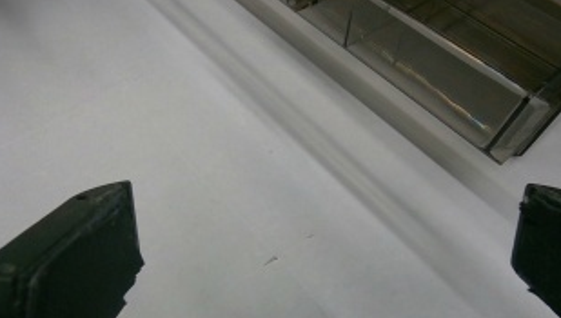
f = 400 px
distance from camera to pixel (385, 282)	14.9 centimetres
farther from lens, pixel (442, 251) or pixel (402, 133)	pixel (402, 133)
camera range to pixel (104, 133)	18.8 centimetres
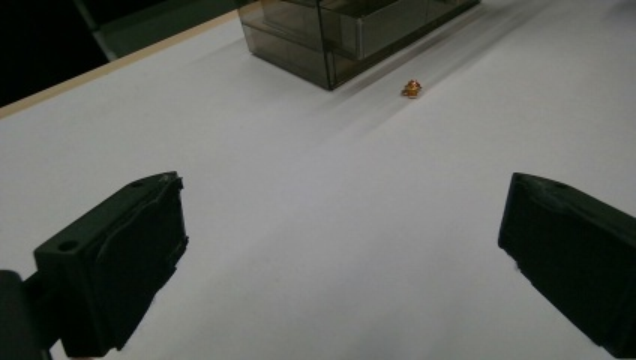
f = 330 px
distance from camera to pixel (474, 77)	26.8 centimetres
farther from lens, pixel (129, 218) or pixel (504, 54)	pixel (504, 54)
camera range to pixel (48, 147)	28.5 centimetres
